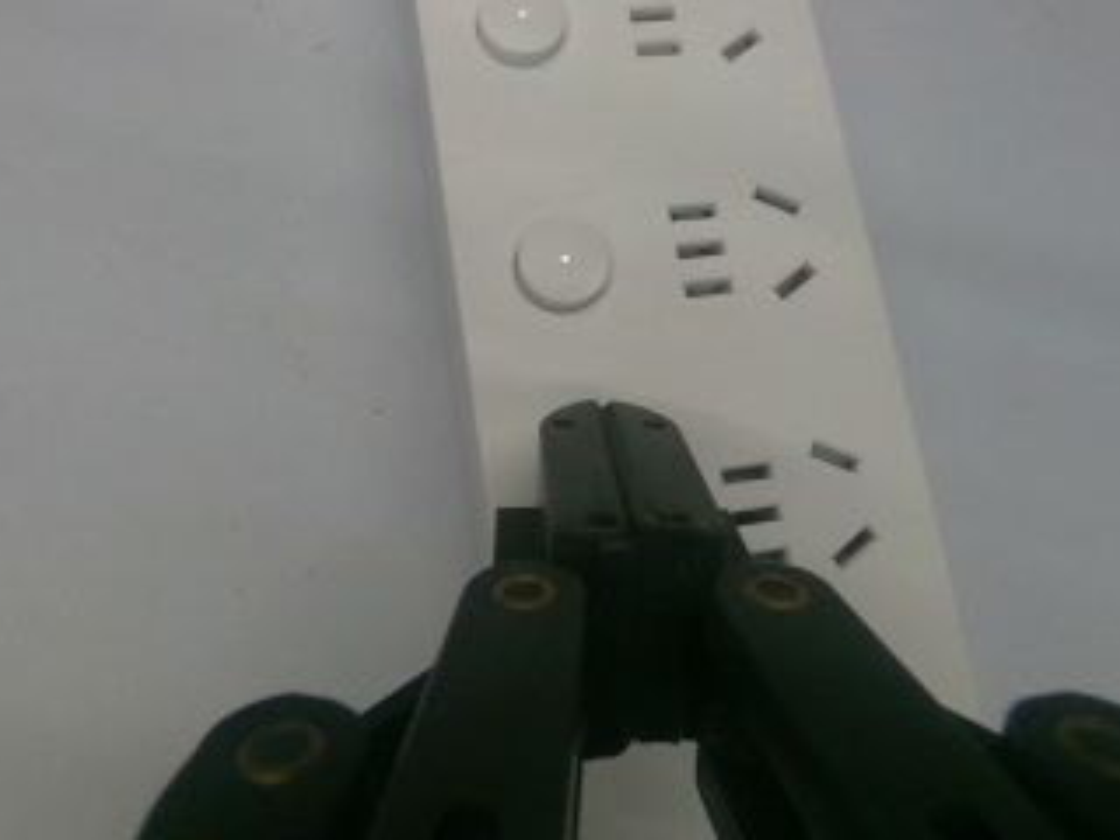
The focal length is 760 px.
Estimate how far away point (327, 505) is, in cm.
14.0
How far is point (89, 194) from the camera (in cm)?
14.9
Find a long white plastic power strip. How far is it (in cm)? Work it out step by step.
Pixel: (663, 281)
Opposite edges: (474, 410), (882, 312)
Apparent size = √((882 − 474)² + (410 − 312)²) = 420 px
Physical size ≈ 6.9 cm
Depth = focal length × physical size / apparent size = 760 × 6.9 / 420 = 12.5 cm
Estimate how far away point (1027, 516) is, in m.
0.152
